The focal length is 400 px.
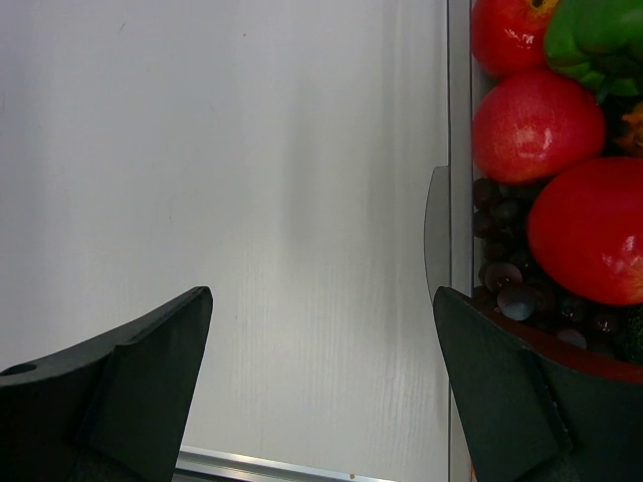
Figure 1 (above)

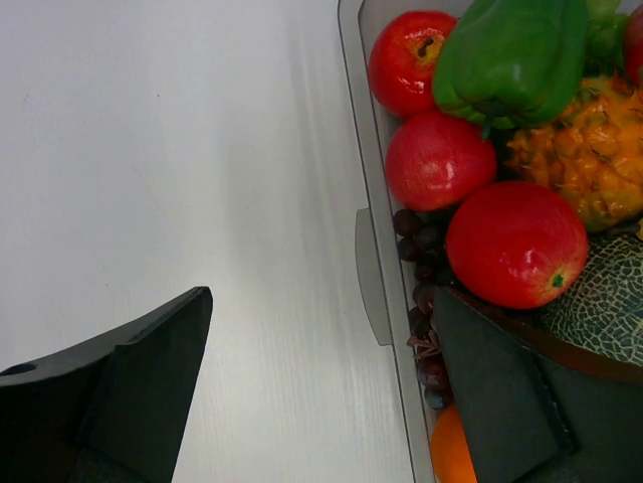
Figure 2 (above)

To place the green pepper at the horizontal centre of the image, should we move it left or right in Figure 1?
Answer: Left
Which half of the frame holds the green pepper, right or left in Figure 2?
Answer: Right
